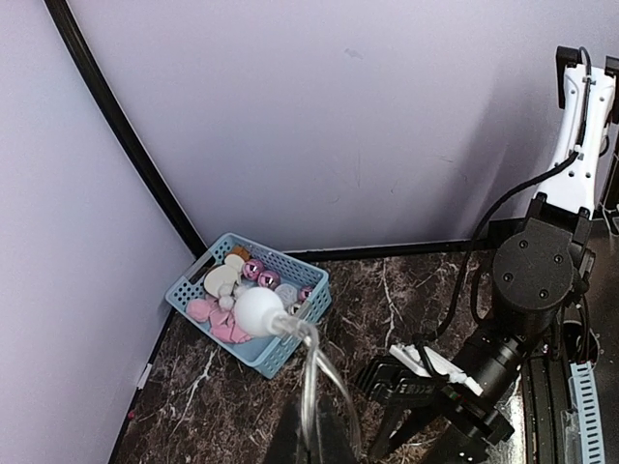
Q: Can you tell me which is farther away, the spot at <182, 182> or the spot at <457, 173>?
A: The spot at <182, 182>.
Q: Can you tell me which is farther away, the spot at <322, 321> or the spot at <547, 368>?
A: The spot at <322, 321>.
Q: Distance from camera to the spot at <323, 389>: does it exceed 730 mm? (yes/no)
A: No.
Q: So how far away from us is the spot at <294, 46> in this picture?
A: 472 mm.
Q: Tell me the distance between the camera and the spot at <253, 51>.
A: 490 mm.
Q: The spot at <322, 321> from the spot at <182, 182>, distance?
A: 447 mm.
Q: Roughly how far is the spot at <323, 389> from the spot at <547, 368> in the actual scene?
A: 367 mm.
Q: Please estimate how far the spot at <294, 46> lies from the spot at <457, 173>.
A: 372 mm.
